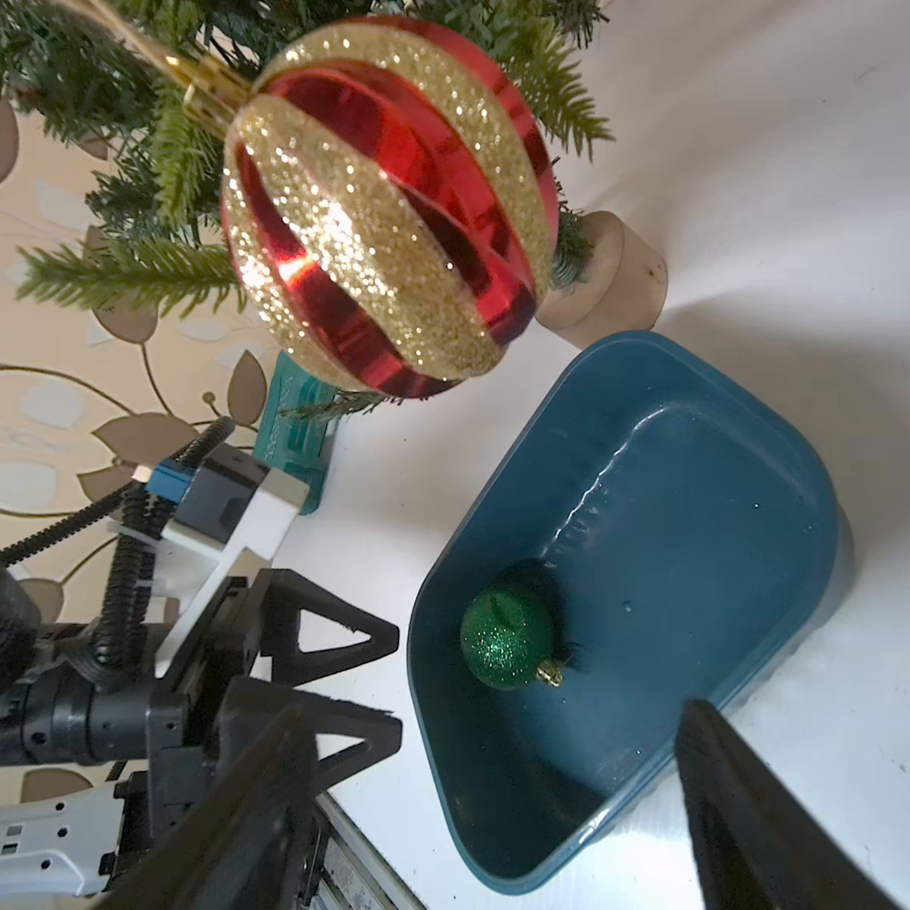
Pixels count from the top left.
Laterally, the red-and-gold ball located at (390, 206) lies away from the gripper tips by 1.7 centimeters left.
Compared with the fingertips, the glittery green ball located at (506, 636) sits off to the side by 1.2 centimeters right.
To face the red-and-gold ball located at (390, 206) head-on, the arm should shift in its camera frame up.
For the fingertips to be even with the glittery green ball located at (506, 636), the arm must advance 16.4 centimeters.
